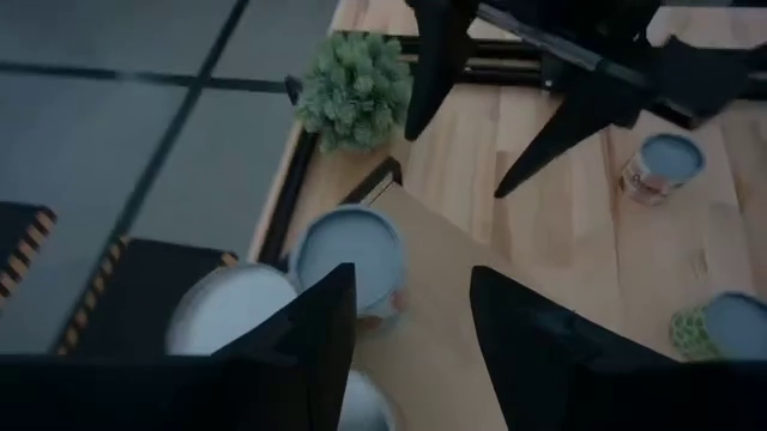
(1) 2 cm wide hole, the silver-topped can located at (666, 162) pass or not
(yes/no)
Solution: No.
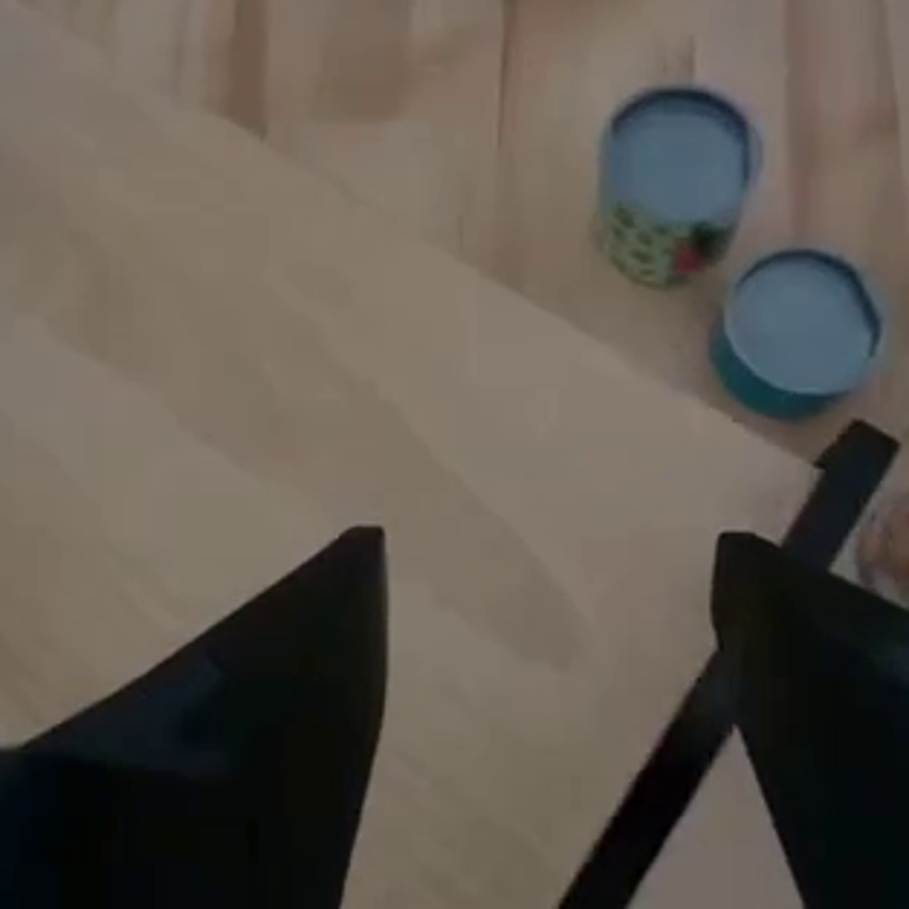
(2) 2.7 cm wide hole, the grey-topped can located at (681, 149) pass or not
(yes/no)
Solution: No.
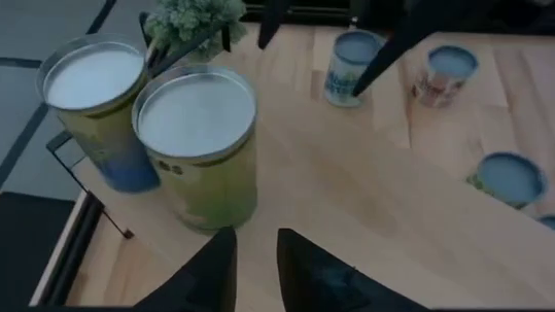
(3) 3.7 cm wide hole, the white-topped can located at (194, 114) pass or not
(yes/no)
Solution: No.
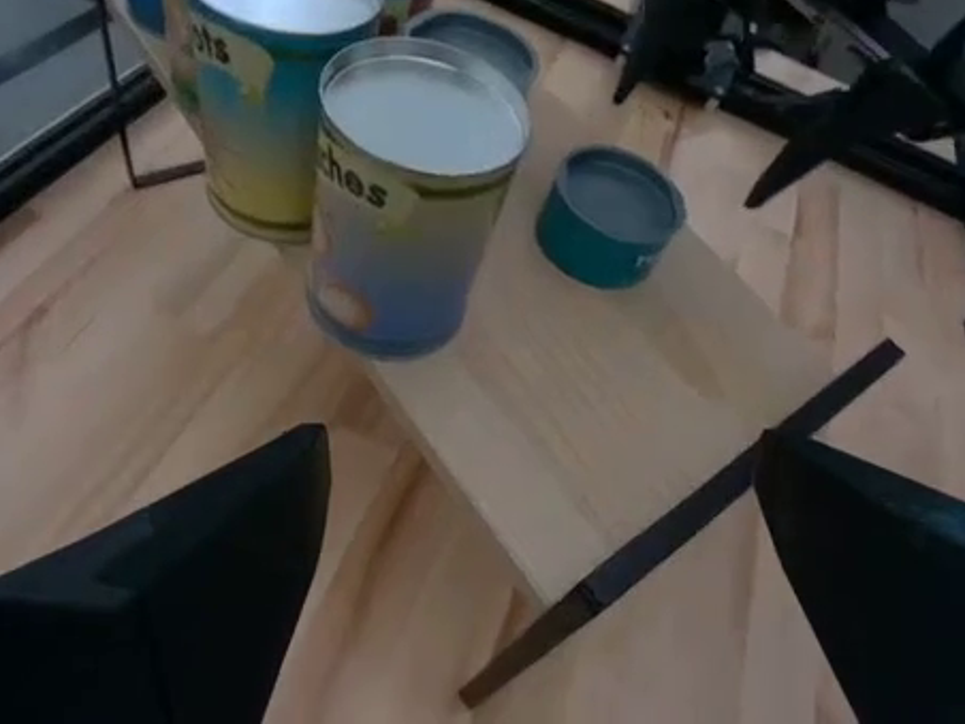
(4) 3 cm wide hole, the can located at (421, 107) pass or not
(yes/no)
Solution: No.
